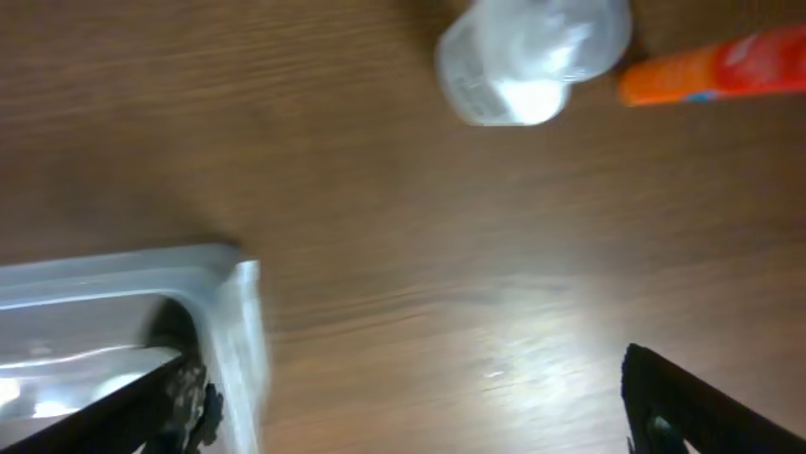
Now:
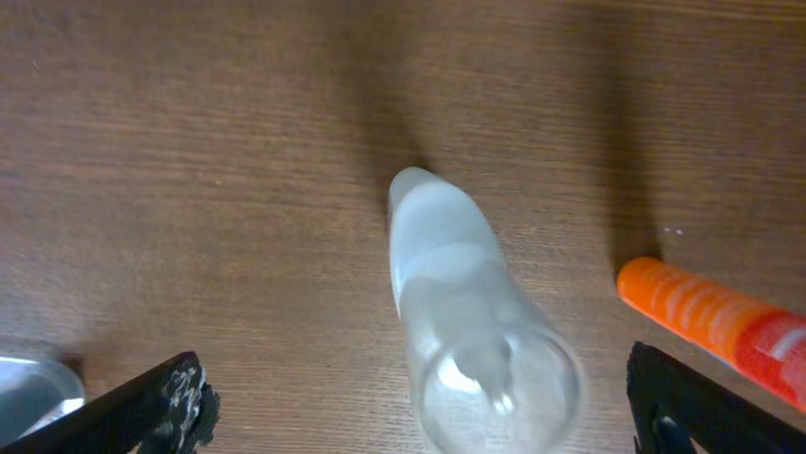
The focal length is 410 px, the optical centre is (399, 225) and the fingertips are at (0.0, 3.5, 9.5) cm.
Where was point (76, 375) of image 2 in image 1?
[235, 253]
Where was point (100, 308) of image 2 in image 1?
[241, 198]
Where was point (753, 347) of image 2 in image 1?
[726, 63]
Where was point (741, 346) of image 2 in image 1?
[717, 68]
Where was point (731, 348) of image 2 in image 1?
[711, 76]
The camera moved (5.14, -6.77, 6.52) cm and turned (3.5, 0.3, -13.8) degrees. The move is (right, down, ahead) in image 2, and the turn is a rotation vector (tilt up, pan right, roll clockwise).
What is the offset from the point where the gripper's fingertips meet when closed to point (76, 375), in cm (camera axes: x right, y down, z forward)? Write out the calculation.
In image 1: (235, 253)
Lens distortion: small
Without the rotation = (235, 253) rotated by (-3.5, -0.3, 13.8) degrees = (227, 238)
Disparity in x = 227 - 76 = 151 px
Pixels from centre = 227 - 399 = -172 px
Depth = (focal length * move right - pixels from centre * move ahead) / disparity = (410 * 5.14 - (-172) * 6.52) / 151 = (2107.4 - (-1121.44)) / 151 = 3228.84 / 151 = 21.4 cm
Right of the camera ~ -17.1 cm
Down from the camera ~ 7.9 cm
From the fingertips = (right, down, depth) - fingertips = (-17.1, 7.9, 21.4) - (0.0, 3.5, 9.5) = (-17.1, 4.4, 11.9) cm
Would closing now pinch that exact spot? no
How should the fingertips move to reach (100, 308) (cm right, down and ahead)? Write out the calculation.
In image 1: (241, 198)
Lens distortion: small
Without the rotation = (241, 198) rotated by (-3.5, -0.3, 13.8) degrees = (247, 186)
Disparity in x = 247 - 100 = 147 px
Pixels from centre = 247 - 399 = -152 px
Depth = (focal length * move right - pixels from centre * move ahead) / disparity = (410 * 5.14 - (-152) * 6.52) / 147 = (2107.4 - (-991.04)) / 147 = 3098.44 / 147 = 21.1 cm
Right of the camera ~ -15.6 cm
Down from the camera ~ 4.3 cm
From the fingertips = (right, down, depth) - fingertips = (-15.6, 4.3, 21.1) - (0.0, 3.5, 9.5) = (-15.6, 0.8, 11.6) cm
Would closing now pinch that exact spot? no
